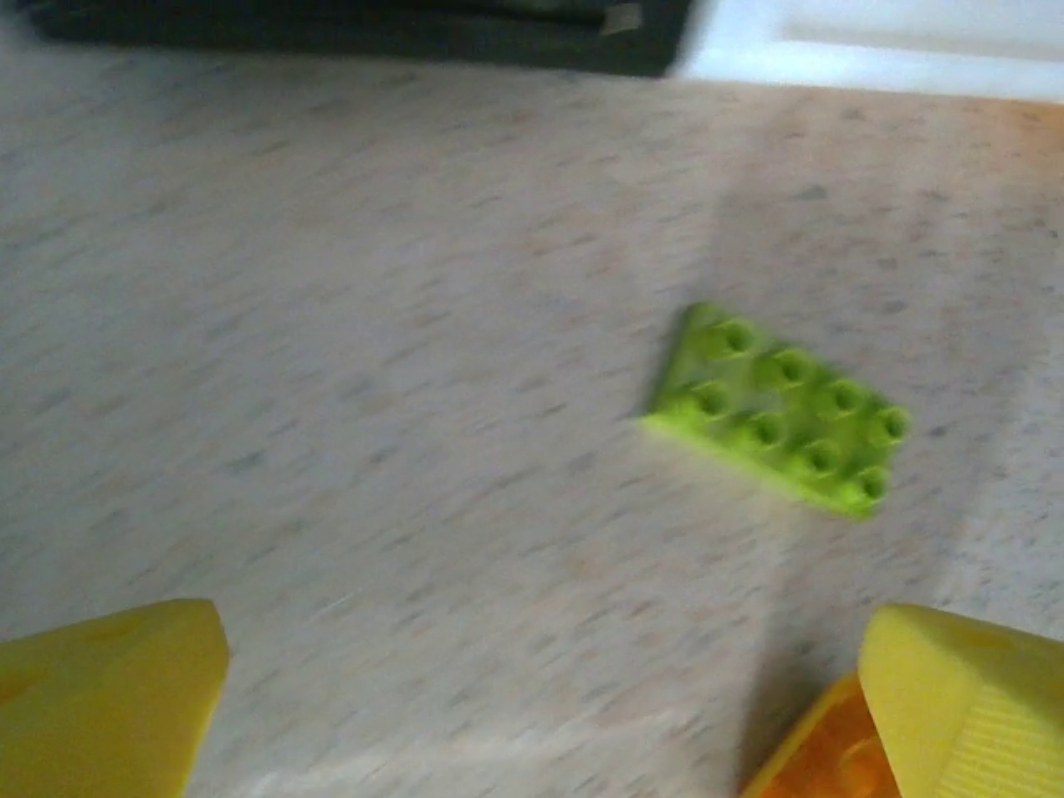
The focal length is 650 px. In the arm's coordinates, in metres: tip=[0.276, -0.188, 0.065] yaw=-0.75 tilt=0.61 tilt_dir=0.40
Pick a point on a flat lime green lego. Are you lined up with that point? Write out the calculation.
Flat lime green lego: at (780, 411)
Where the gripper would land if lowered straight down: (475, 567)
Error right in the image ≈ 0.071 m
Error up in the image ≈ 0.036 m
Image right, in the arm's axes = (cos(yaw), sin(yaw)) = (cos(-0.75), sin(-0.75)) = (0.732, -0.682)
Image up, in the arm's axes = (-sin(yaw), cos(yaw)) = (0.682, 0.732)
Move = error right · image right + error up · image up = 0.071 · (0.732, -0.682) + 0.036 · (0.682, 0.732) = (0.077, -0.022) m
Target = tip + move = (0.276, -0.188) + (0.077, -0.022) = (0.353, -0.210) m
Distance to move = √(0.077² + (-0.022)²) = 0.080 m
Lined up (within 0.02 m)? 0.080 ≥ 0.02, so no
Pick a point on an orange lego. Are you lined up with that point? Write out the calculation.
Orange lego: at (827, 757)
Where the gripper would land if lowered straight down: (475, 567)
Error right in the image ≈ 0.083 m
Error up in the image ≈ -0.047 m
Image right, in the arm's axes = (cos(yaw), sin(yaw)) = (cos(-0.75), sin(-0.75)) = (0.732, -0.682)
Image up, in the arm's axes = (-sin(yaw), cos(yaw)) = (0.682, 0.732)
Move = error right · image right + error up · image up = 0.083 · (0.732, -0.682) + (-0.047) · (0.682, 0.732) = (0.029, -0.091) m
Target = tip + move = (0.276, -0.188) + (0.029, -0.091) = (0.305, -0.279) m
Distance to move = √(0.029² + (-0.091)²) = 0.096 m
Lined up (within 0.02 m)? 0.096 ≥ 0.02, so no
